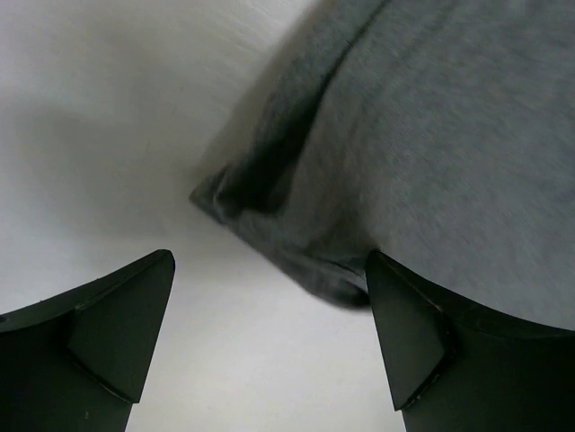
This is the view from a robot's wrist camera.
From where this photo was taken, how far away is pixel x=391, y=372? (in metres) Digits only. 0.117
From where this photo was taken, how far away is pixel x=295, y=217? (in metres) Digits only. 0.144
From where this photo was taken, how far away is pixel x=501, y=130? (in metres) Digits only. 0.138
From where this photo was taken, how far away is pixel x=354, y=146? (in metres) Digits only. 0.132
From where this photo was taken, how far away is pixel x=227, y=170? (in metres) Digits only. 0.134
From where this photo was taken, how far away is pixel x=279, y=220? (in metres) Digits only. 0.143
